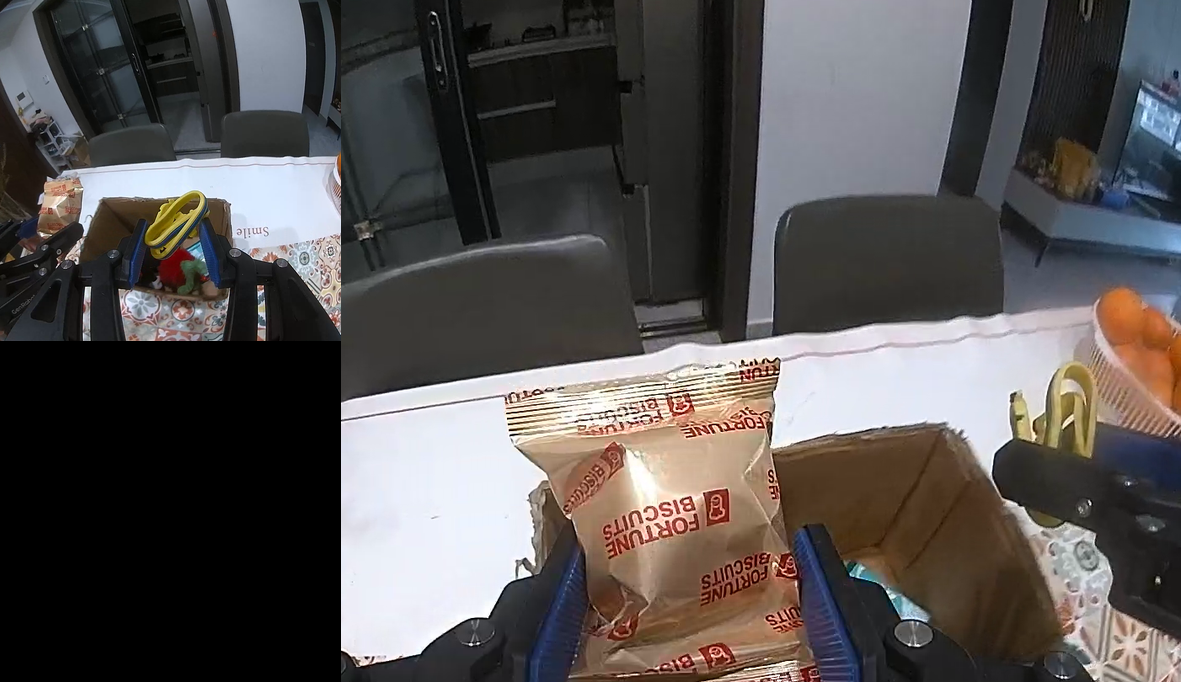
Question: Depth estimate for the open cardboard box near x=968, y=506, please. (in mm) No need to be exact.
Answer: 274

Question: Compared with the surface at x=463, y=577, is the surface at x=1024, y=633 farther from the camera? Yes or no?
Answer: No

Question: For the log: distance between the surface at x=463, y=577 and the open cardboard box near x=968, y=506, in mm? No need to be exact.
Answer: 368

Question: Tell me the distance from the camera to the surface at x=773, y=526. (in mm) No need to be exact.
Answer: 107

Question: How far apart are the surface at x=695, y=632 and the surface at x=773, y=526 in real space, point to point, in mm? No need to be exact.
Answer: 29

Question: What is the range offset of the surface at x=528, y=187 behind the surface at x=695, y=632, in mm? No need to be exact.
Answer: 2571

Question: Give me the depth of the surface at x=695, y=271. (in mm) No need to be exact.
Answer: 1779

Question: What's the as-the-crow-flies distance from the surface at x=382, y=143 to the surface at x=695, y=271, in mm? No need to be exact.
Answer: 1103

